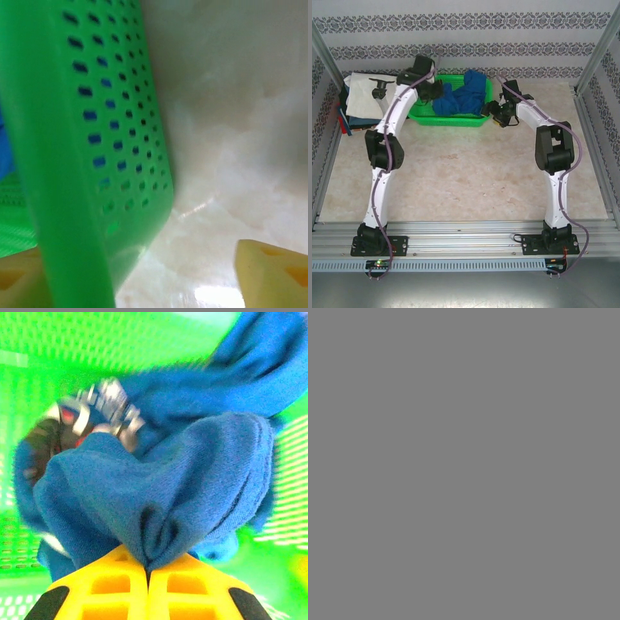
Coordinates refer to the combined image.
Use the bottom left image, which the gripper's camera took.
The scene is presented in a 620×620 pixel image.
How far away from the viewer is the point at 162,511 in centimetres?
7.4

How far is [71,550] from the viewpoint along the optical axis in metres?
0.093

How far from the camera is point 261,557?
29.4 cm

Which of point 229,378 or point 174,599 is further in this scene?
point 229,378

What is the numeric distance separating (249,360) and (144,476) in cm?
18.0

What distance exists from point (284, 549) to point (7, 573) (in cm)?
27.2

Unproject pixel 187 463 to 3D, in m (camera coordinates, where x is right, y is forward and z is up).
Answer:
(0.010, 0.079, 0.001)

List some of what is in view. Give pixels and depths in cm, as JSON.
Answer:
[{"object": "blue shirt", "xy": [196, 472], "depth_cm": 7.9}]

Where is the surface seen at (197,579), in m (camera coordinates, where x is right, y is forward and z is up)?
(0.012, 0.071, -0.032)

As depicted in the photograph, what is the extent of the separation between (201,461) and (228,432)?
0.040ft

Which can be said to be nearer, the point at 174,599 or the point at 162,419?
the point at 174,599

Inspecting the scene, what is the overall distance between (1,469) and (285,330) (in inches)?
10.42

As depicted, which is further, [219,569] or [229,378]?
[219,569]

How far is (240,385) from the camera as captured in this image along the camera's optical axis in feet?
0.716

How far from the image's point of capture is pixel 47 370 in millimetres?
230

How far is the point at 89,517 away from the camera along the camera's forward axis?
92 mm

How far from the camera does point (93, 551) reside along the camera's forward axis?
9.4 cm

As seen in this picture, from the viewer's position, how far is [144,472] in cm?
8.8
